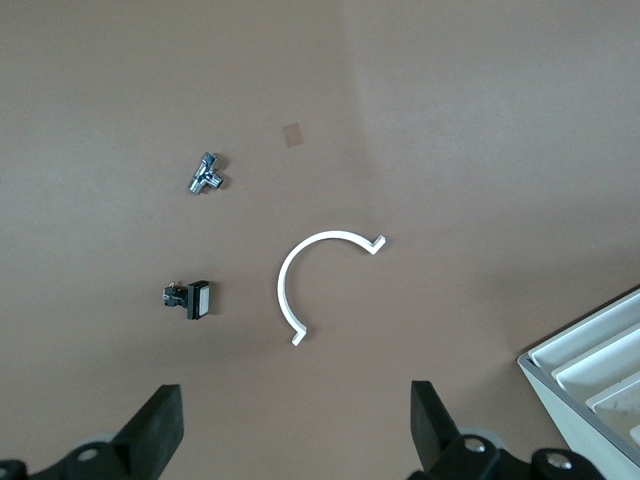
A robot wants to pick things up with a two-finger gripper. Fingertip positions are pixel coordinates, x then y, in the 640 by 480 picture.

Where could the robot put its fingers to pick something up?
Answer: [[187, 271], [194, 324]]

